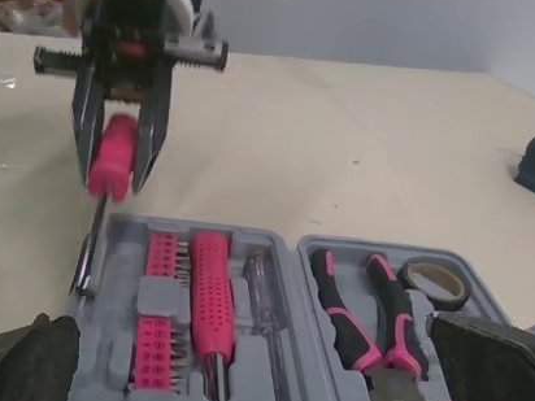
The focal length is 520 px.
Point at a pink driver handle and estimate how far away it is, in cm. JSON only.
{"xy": [213, 334], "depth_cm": 25.5}
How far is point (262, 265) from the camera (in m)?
0.315
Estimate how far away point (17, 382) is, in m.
0.072
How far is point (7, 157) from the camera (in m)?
0.396
